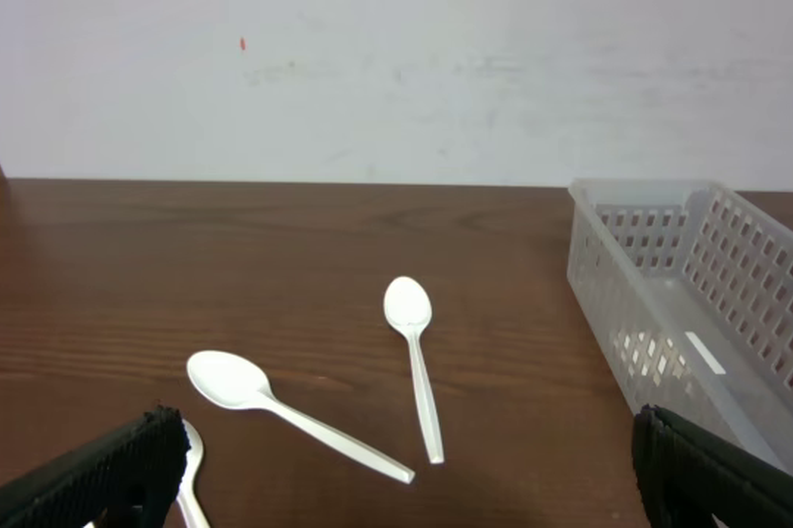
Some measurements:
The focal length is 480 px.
To tow the white basket @ 729,313 toward the nearer side edge of the picture, do you pull it right? -> yes
In standard image coordinates, is the x value of the white basket @ 729,313 greater than half the image width? -> yes
